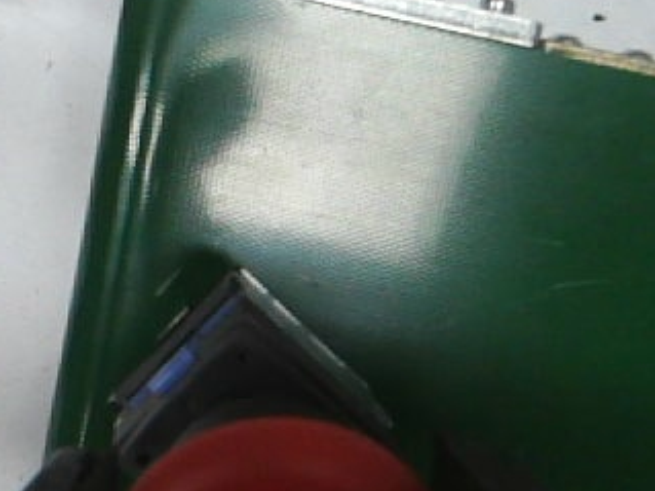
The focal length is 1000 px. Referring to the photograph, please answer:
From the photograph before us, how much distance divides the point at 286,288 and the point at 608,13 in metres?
0.132

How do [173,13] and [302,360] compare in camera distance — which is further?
[173,13]

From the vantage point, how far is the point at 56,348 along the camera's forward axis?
0.260 m

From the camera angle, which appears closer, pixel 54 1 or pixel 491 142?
pixel 491 142

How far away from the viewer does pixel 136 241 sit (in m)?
0.190

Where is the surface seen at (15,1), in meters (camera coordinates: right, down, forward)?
(-0.078, -0.061, 0.250)

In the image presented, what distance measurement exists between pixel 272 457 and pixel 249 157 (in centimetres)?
9.4

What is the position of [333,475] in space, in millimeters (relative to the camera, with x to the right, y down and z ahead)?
(1, 25, 108)

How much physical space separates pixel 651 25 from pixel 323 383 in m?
0.171

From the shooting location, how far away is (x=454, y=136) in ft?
0.649

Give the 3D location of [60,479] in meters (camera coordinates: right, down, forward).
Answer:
(-0.030, 0.026, 0.109)

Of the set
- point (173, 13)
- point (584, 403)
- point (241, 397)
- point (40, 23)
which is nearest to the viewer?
point (241, 397)

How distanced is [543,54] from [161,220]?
80 mm

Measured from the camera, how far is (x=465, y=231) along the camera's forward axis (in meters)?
0.200

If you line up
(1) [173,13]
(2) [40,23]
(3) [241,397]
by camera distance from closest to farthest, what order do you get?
(3) [241,397]
(1) [173,13]
(2) [40,23]

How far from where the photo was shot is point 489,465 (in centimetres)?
11.7

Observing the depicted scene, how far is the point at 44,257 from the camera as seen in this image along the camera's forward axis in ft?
0.843

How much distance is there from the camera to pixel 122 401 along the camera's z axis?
0.533ft

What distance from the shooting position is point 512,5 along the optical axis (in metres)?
0.268

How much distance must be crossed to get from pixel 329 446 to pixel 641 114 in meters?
0.121

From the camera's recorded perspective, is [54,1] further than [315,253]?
Yes

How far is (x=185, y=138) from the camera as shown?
19.0 centimetres
